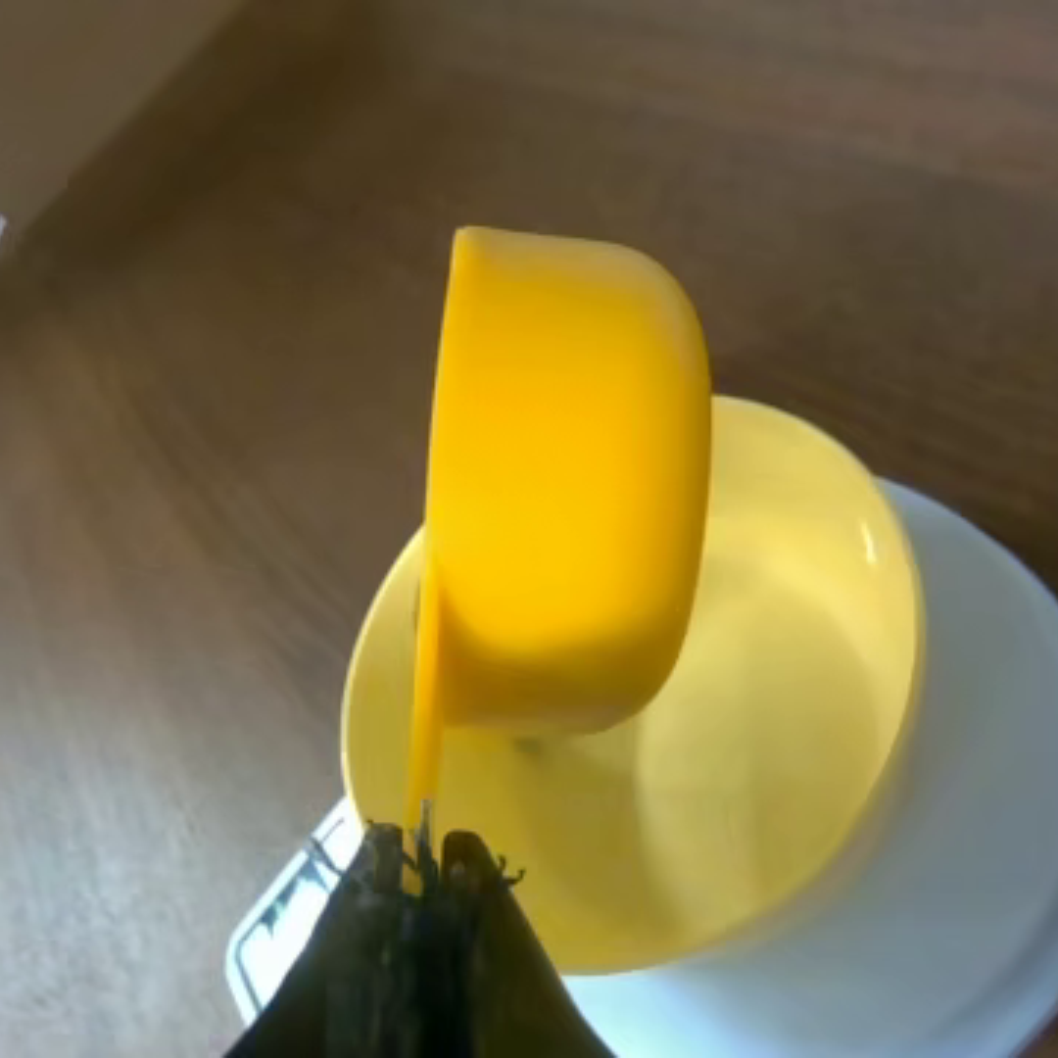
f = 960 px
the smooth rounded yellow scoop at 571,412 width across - 3.0 centimetres
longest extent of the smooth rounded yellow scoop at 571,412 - 6.1 centimetres
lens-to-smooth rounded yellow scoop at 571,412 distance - 10.4 centimetres
